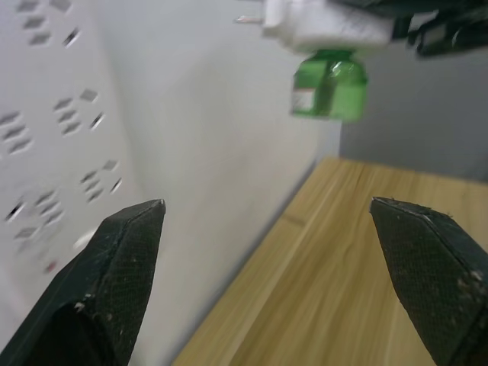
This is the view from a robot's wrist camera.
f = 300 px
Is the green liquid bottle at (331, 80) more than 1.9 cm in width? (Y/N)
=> Y.
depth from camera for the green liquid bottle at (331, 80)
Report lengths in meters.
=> I'd say 0.160 m.
